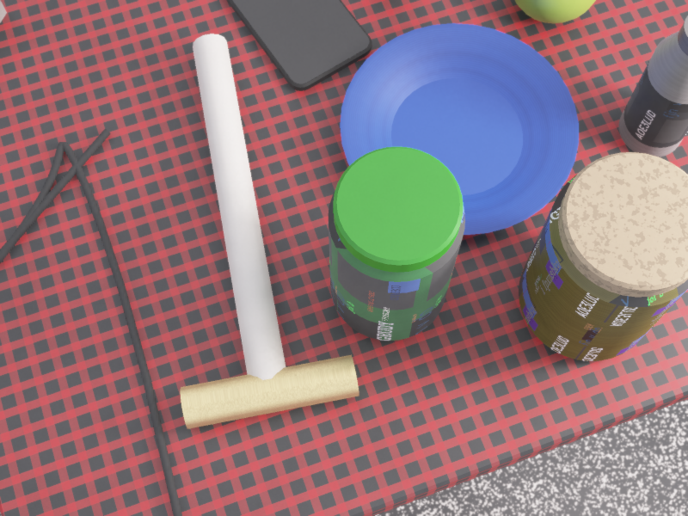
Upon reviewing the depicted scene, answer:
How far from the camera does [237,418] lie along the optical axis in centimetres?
64.5

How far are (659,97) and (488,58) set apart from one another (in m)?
0.134

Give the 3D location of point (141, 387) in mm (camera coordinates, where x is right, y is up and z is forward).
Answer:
(-132, -84, 667)

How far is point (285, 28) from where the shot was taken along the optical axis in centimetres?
75.7

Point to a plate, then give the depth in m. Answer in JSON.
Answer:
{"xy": [469, 117], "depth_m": 0.735}

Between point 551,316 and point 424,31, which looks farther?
point 424,31

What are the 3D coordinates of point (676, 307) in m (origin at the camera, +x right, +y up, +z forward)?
(0.223, -0.033, 0.687)

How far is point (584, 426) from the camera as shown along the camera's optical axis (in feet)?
2.158

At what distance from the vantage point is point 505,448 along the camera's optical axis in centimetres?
65.3

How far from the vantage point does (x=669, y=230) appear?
1.835ft

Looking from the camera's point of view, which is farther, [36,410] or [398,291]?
[36,410]

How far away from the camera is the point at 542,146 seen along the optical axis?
2.359 feet

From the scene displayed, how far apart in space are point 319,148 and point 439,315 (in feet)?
0.489

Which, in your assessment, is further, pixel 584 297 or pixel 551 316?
pixel 551 316

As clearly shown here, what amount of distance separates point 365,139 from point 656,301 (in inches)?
9.61

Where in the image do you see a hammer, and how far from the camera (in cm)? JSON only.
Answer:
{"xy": [249, 276], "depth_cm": 66.8}

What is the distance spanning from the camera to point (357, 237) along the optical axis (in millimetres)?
555

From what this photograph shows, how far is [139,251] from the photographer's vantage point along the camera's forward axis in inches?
27.61

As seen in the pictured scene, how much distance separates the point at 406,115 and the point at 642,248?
0.235 m
